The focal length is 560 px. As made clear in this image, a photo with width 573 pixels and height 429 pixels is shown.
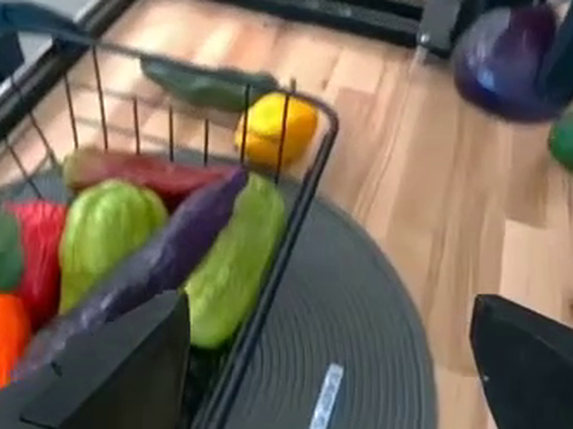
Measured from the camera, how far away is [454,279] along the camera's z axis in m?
0.40

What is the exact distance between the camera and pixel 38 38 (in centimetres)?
52.8

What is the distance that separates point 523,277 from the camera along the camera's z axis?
401 millimetres

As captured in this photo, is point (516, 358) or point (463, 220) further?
point (463, 220)

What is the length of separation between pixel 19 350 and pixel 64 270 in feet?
0.17

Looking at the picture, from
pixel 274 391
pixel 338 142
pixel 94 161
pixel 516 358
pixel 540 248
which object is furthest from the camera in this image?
pixel 338 142

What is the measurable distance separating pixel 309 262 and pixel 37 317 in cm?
17.7

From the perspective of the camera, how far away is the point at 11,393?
6.5 cm

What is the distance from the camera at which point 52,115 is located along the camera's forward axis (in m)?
0.48

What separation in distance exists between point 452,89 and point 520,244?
0.617 feet

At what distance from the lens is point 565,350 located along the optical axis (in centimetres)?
8.0

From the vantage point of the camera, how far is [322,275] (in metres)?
0.39

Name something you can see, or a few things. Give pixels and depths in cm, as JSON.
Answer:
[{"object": "disc", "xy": [314, 409], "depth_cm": 33.0}]

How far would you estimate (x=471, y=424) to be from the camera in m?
0.33

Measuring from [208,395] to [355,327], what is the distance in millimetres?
103

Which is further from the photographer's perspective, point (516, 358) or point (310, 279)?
point (310, 279)

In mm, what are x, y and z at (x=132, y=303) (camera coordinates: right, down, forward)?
(-78, 45, 284)

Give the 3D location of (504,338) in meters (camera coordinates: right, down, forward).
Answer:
(0.037, 0.021, 0.093)
